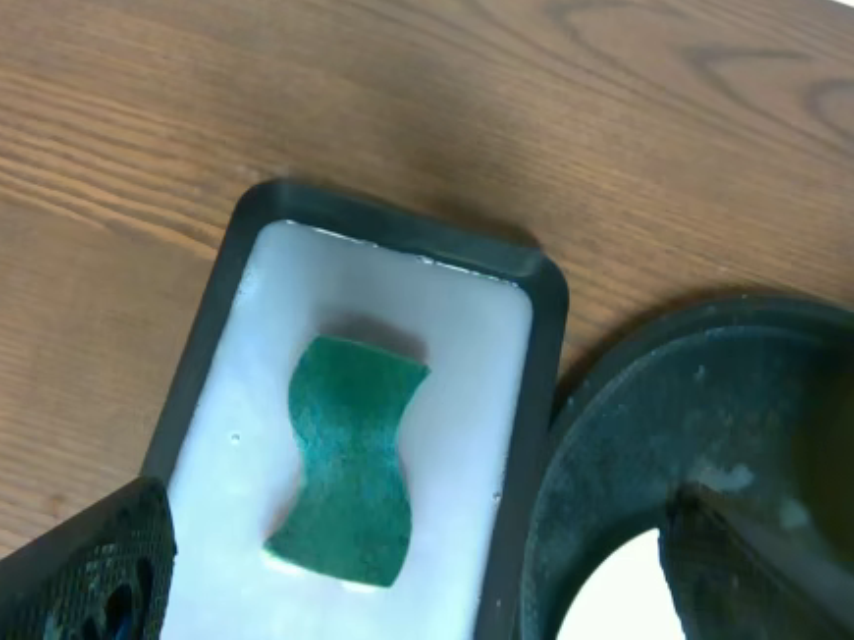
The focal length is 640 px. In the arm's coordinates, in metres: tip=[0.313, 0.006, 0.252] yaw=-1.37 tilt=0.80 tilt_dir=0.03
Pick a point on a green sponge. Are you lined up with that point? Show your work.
Green sponge: at (342, 538)
Where the gripper would land if lowered vertically: (332, 504)
Error right in the picture ≈ 0.006 m
Error up in the picture ≈ -0.016 m
Picture right, in the arm's axes = (cos(yaw), sin(yaw)) = (cos(-1.37), sin(-1.37)) = (0.199, -0.980)
Picture up, in the arm's axes = (-sin(yaw), cos(yaw)) = (0.980, 0.199)
Move = error right * picture right + error up * picture up = 0.006 * (0.199, -0.980) + (-0.016) * (0.980, 0.199) = (-0.014, -0.009) m
Goal = tip + move = (0.313, 0.006) + (-0.014, -0.009) = (0.299, -0.003) m
Length of the move = sqrt((-0.014)^2 + (-0.009)^2) = 0.017 m
Lined up (within 0.02 m)? 0.017 < 0.02, so yes
